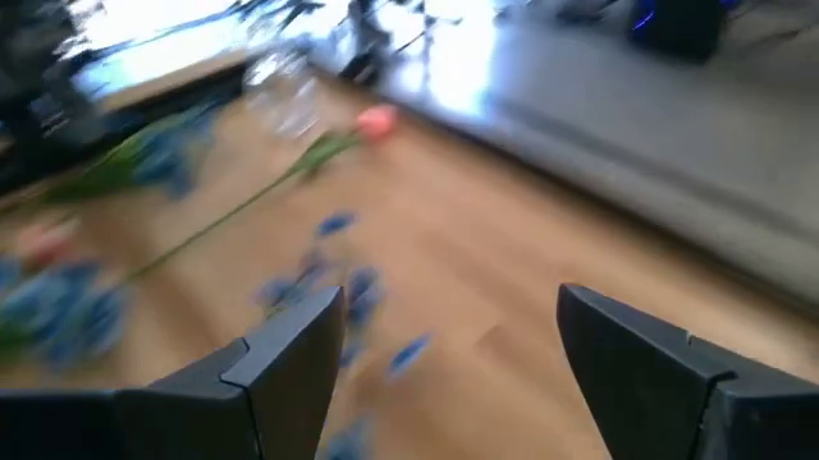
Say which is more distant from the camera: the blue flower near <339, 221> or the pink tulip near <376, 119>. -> The pink tulip.
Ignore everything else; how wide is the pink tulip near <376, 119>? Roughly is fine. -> ~47mm.
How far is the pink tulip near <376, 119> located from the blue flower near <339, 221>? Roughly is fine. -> ~156mm.
